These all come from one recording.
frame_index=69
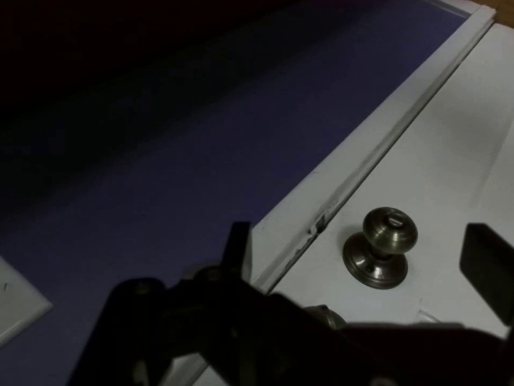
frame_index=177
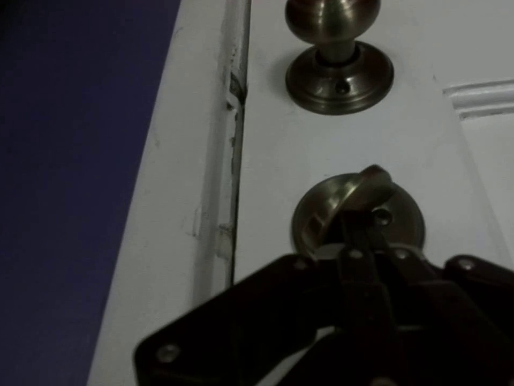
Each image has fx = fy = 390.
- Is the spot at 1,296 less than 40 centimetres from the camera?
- Yes
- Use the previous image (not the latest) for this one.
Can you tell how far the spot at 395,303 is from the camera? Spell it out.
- Thirty-eight centimetres
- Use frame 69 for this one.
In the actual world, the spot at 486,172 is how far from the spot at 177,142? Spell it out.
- Forty-four centimetres
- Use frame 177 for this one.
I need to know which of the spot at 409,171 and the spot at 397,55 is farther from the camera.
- The spot at 397,55
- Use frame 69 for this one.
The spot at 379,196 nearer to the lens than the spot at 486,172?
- Yes
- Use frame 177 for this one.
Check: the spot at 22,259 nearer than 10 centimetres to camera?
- No
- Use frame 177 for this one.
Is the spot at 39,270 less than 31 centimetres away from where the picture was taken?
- Yes
